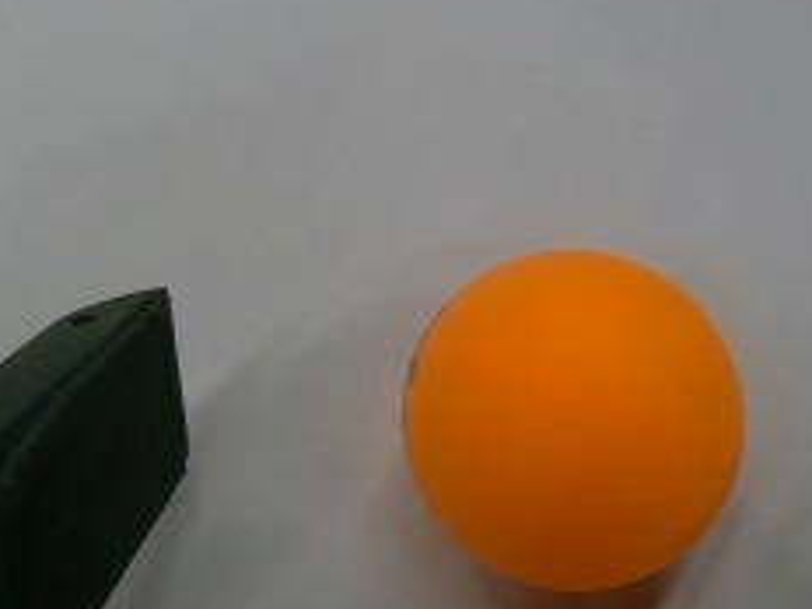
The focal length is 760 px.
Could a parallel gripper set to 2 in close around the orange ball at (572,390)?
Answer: Yes.
